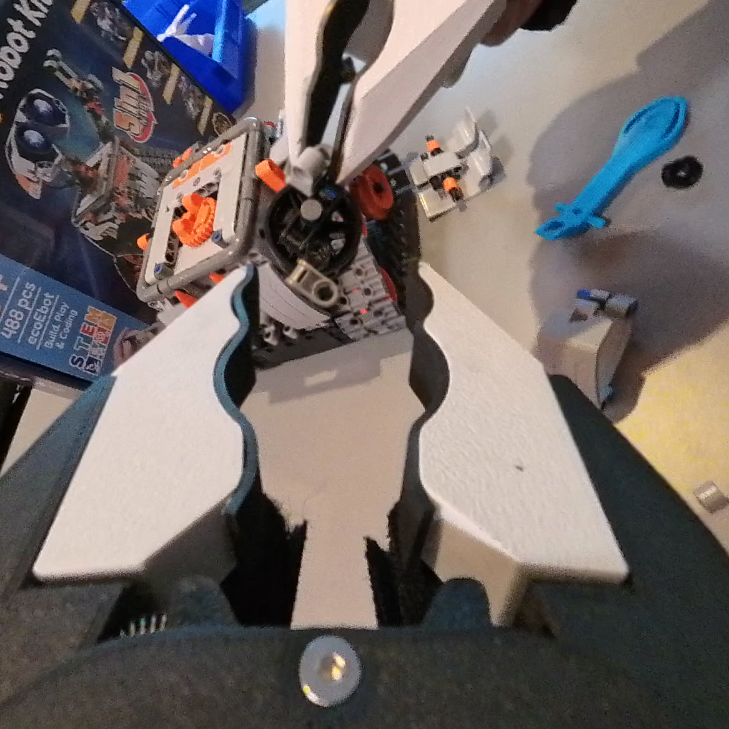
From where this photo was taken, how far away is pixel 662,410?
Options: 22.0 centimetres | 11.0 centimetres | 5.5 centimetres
22.0 centimetres
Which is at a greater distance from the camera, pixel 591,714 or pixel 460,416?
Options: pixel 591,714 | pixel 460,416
pixel 460,416
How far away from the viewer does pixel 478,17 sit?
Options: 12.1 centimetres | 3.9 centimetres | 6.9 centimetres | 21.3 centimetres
12.1 centimetres
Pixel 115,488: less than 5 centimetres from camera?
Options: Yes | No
No
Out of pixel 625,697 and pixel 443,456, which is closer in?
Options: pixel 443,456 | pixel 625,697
pixel 625,697
